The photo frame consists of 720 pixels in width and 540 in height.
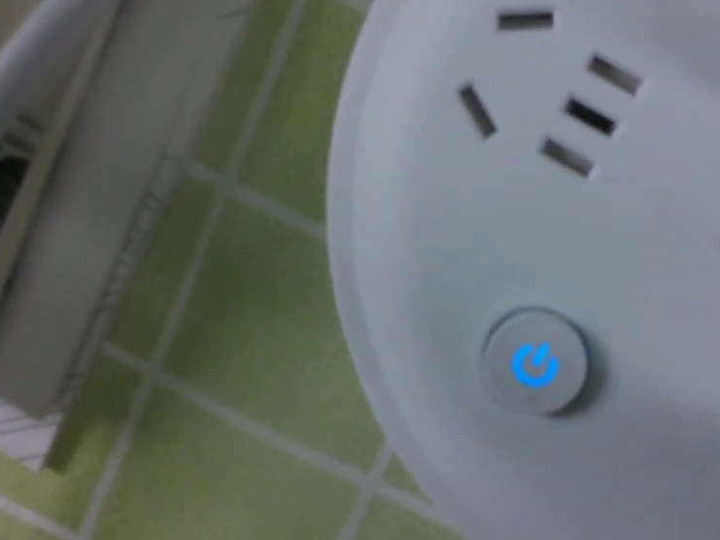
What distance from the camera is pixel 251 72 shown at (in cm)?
16.3

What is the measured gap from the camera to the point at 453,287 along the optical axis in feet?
0.43

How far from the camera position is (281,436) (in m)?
0.17

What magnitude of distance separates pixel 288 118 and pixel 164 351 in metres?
0.05

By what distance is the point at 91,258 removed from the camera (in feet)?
0.55

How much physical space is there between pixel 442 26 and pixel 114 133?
6.8 cm

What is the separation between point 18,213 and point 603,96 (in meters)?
0.10

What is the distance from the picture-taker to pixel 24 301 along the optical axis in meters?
0.17

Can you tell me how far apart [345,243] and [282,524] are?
0.214ft

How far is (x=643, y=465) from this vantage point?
126 millimetres

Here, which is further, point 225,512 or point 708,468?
point 225,512

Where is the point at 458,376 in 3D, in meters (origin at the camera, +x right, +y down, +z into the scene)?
(0.015, 0.016, 0.131)

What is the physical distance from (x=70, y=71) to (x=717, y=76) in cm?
10.1

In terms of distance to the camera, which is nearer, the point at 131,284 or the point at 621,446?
the point at 621,446

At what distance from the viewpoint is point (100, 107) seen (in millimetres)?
163

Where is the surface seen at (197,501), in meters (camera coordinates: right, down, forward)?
(-0.031, 0.045, 0.175)

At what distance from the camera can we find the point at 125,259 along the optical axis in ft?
0.56

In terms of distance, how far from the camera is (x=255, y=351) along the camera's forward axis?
16.9cm

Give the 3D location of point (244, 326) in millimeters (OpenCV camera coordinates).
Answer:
(-22, 11, 169)

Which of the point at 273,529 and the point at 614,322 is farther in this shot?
the point at 273,529
